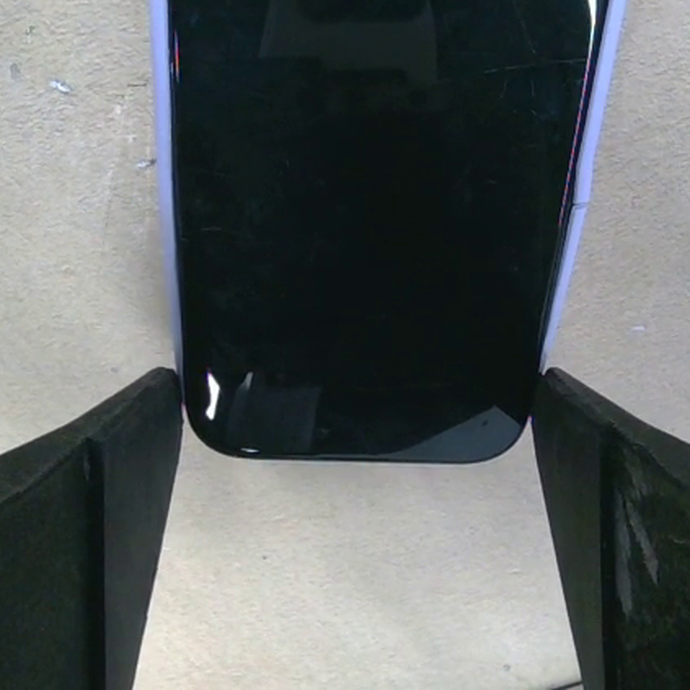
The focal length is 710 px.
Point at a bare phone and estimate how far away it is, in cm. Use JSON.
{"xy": [384, 38], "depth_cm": 11.5}
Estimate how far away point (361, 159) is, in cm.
12.3
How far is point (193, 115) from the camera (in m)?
0.12
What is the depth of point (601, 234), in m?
0.15
